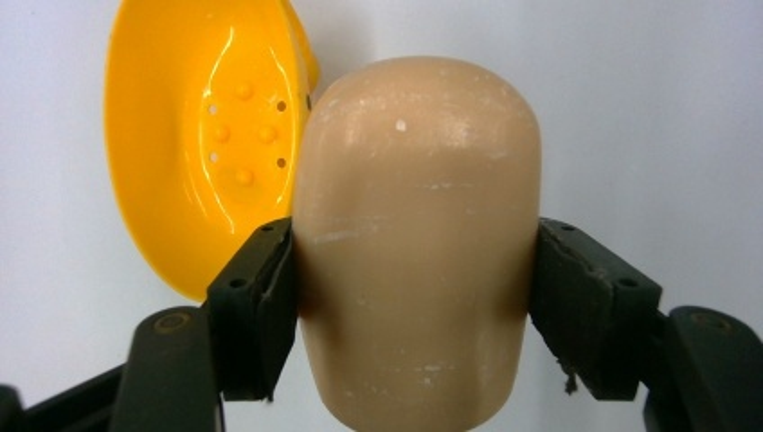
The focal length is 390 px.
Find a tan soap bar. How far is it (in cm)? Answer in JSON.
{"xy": [420, 168], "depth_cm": 7.5}
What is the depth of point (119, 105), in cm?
14.2
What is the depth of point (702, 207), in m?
0.166
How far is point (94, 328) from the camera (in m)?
0.218
